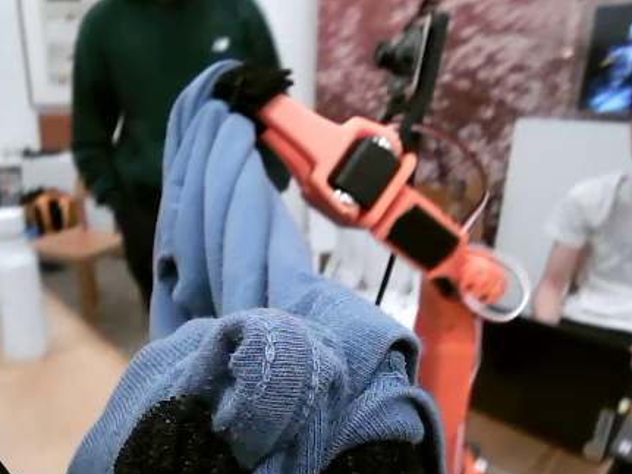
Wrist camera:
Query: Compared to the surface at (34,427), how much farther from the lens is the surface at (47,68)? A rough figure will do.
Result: 2.3m
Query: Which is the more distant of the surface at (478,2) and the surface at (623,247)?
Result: The surface at (478,2)
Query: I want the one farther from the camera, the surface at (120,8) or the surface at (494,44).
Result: The surface at (494,44)
